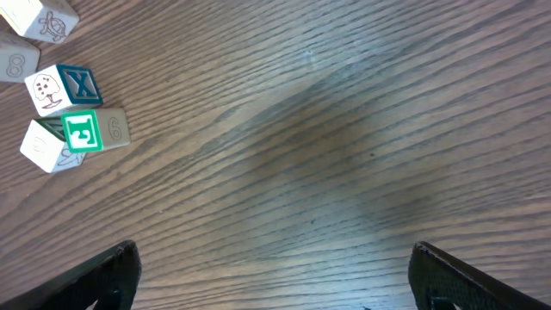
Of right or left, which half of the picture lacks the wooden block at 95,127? right
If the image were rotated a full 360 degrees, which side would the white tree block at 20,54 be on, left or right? left
